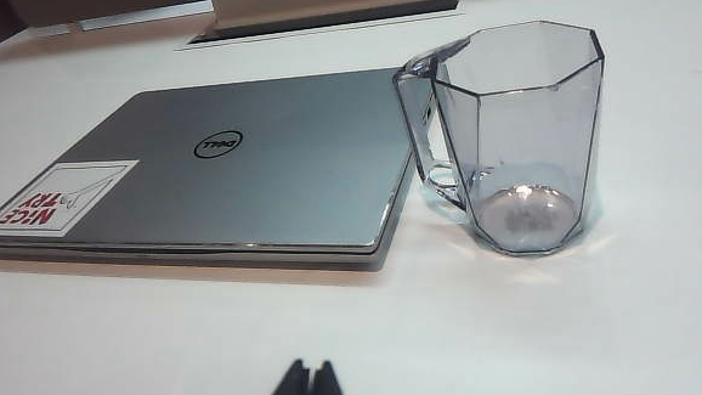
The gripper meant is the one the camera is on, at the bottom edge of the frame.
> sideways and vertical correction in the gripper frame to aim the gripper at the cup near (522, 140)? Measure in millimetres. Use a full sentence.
Aligning the claw with the cup near (522, 140) in the tool frame takes 77 mm right and 39 mm down.
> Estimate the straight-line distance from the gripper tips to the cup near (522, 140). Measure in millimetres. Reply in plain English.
Straight-line range from the fingertips to the cup near (522, 140): 182 mm.
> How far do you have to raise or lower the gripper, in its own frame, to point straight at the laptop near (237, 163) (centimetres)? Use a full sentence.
In the gripper's frame, the vertical correction needed to align with the laptop near (237, 163) is 12.7 cm down.
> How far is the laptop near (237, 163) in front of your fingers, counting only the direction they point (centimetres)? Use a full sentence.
Along where the gripper points, the separation between its tips and the laptop near (237, 163) is 28.3 cm.
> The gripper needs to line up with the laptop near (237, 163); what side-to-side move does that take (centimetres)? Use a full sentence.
The left-right offset of the laptop near (237, 163) with respect to the end effector is 9.1 cm left.
